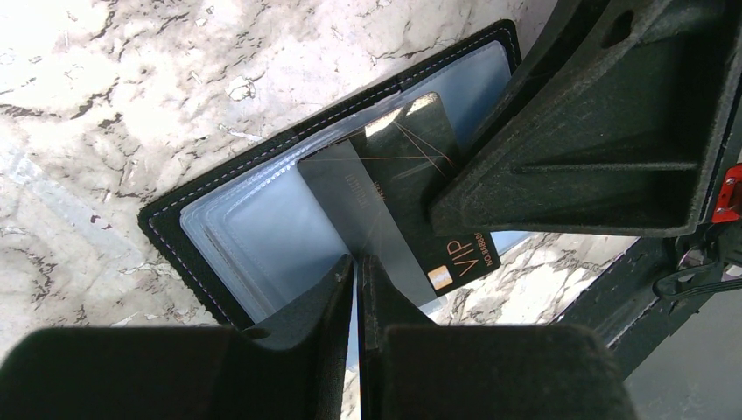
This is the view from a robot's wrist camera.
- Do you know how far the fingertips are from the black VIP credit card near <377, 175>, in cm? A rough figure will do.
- about 4 cm
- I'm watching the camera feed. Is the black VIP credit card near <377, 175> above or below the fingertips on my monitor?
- above
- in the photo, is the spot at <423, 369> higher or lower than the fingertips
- lower
